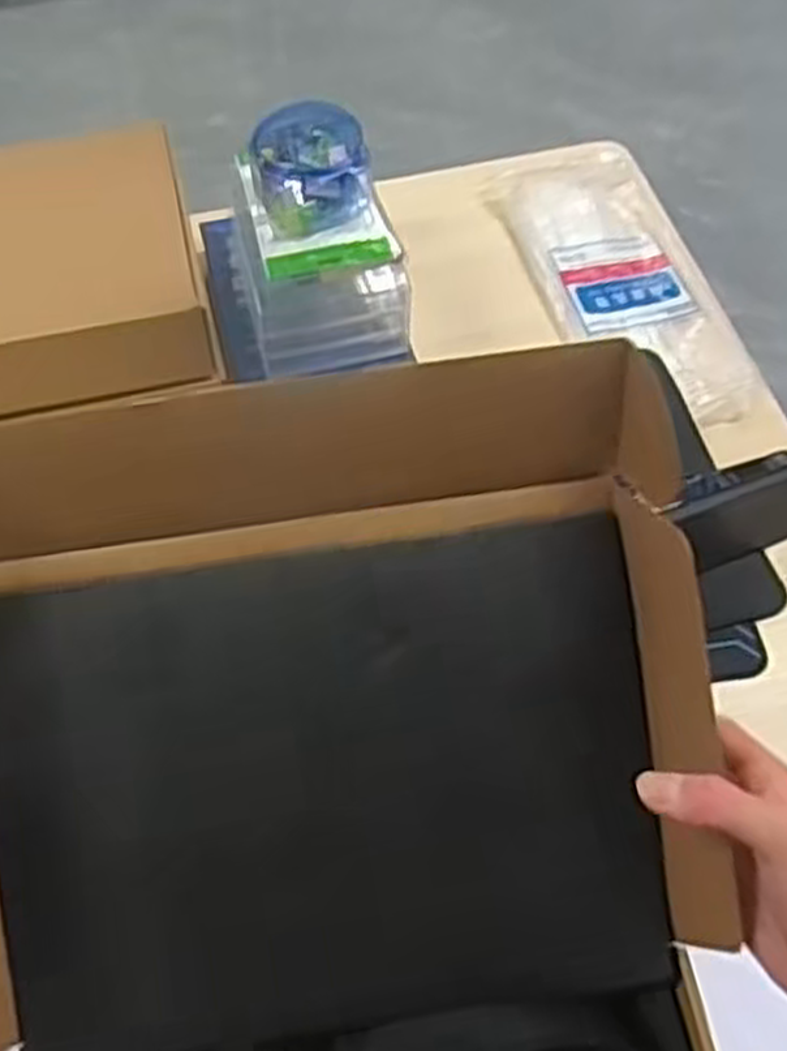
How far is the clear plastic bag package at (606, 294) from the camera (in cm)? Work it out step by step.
Edge pixels: (546, 165), (705, 424)
Actual size ≈ 31.8 cm
Size in pixels = √((705 − 546)² + (424 − 165)²) = 304 px
Focal length ≈ 1020 px
Depth = focal length × actual size / size in pixels = 1020 × 31.8 / 304 = 106.7 cm
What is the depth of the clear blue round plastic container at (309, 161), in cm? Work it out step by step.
Edge pixels: (306, 99), (306, 236)
Actual size ≈ 12.7 cm
Size in pixels = 236 − 99 = 137 px
Depth = focal length × actual size / size in pixels = 1020 × 12.7 / 137 = 94.6 cm
